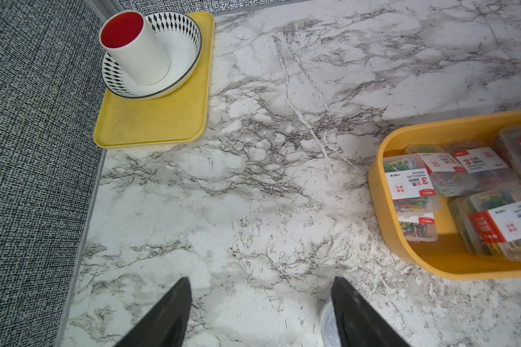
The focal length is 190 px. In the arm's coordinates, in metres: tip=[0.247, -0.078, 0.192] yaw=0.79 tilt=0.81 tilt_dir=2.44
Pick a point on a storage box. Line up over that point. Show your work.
Storage box: pixel (444, 257)
Where the gripper would land: (271, 263)
Offset right in the picture ≈ 0.214 m
Offset up in the picture ≈ 0.007 m
Picture right, in the arm's axes = (cos(yaw), sin(yaw)) = (cos(0.79), sin(0.79)) = (0.704, 0.710)
Picture up, in the arm's axes = (-sin(yaw), cos(yaw)) = (-0.710, 0.704)
Move = offset right × picture right + offset up × picture up = 0.214 × (0.704, 0.710) + 0.007 × (-0.710, 0.704) = (0.146, 0.157) m
New position = tip + move = (0.247, -0.078) + (0.146, 0.157) = (0.393, 0.079) m
Distance to move = √(0.146² + 0.157²) = 0.214 m
Lined up before moving (within 0.02 m)? 0.214 ≥ 0.02, so no
